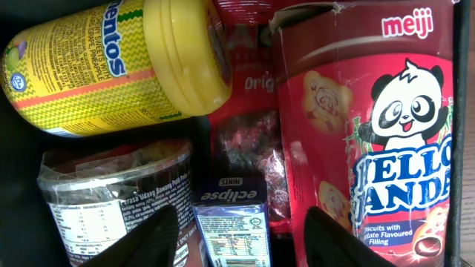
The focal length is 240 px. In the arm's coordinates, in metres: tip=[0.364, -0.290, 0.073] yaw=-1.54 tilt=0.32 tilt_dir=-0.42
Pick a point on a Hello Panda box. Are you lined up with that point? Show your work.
Hello Panda box: at (364, 51)
Going straight down, the gripper lands at: (228, 187)
Offset right in the picture ≈ 0.039 m
Offset up in the picture ≈ 0.062 m
Picture right, in the arm's axes = (cos(yaw), sin(yaw)) = (cos(-1.54), sin(-1.54)) = (0.031, -1.000)
Picture up, in the arm's axes = (-sin(yaw), cos(yaw)) = (1.000, 0.031)
Move = offset right × picture right + offset up × picture up = 0.039 × (0.031, -1.000) + 0.062 × (1.000, 0.031) = (0.063, -0.037) m
Target = tip + move = (0.364, -0.290) + (0.063, -0.037) = (0.427, -0.327) m
Length of the move = √(0.063² + (-0.037)²) = 0.073 m
Lined up (within 0.02 m)? 0.073 ≥ 0.02, so no
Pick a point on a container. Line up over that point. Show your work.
Container: at (106, 189)
Going straight down, the gripper lands at: (228, 187)
Offset right in the picture ≈ -0.053 m
Offset up in the picture ≈ 0.009 m
Picture right, in the arm's axes = (cos(yaw), sin(yaw)) = (cos(-1.54), sin(-1.54)) = (0.031, -1.000)
Picture up, in the arm's axes = (-sin(yaw), cos(yaw)) = (1.000, 0.031)
Move = offset right × picture right + offset up × picture up = -0.053 × (0.031, -1.000) + 0.009 × (1.000, 0.031) = (0.007, 0.053) m
Target = tip + move = (0.364, -0.290) + (0.007, 0.053) = (0.371, -0.237) m
Length of the move = √(0.007² + 0.053²) = 0.053 m
Lined up already (within 0.02 m)? 0.053 ≥ 0.02, so no
